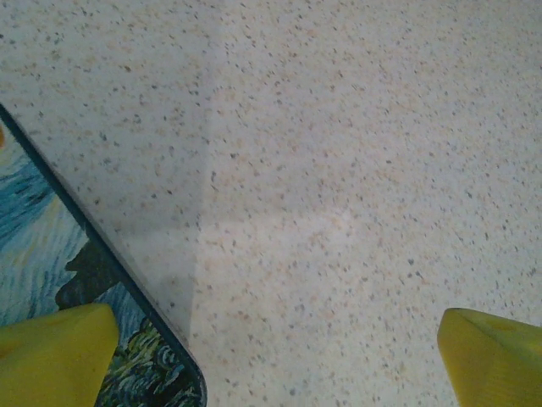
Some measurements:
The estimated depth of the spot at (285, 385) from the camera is 176 mm.
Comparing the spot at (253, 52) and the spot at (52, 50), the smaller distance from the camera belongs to the spot at (52, 50).
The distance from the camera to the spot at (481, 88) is 280 mm.
